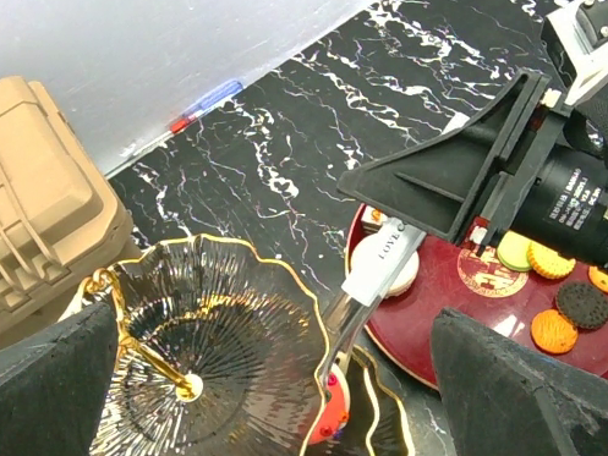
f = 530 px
### The red tray at pixel [464, 281], left of the hand or right of it?
Looks like right.

### How far in the gripper's pointing direction does the red tray at pixel [464, 281] lie beyond the fingertips, in cm?
Around 24.3 centimetres to go.

